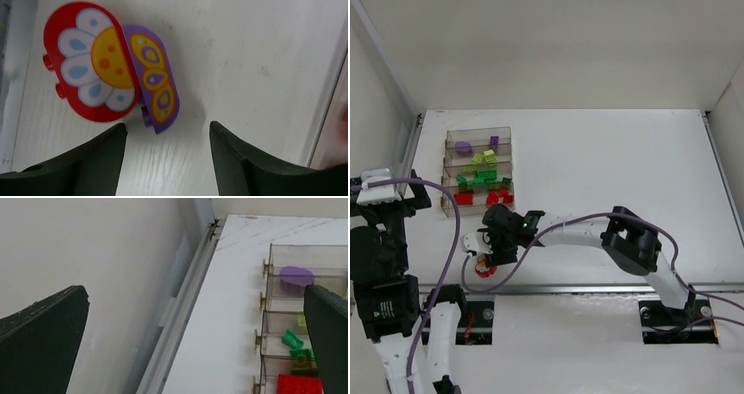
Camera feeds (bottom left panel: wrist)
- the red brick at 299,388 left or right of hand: Right
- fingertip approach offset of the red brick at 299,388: 9.5 centimetres
